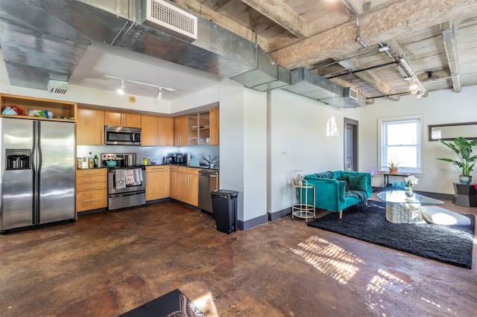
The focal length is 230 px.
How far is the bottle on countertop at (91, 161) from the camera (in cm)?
534.4
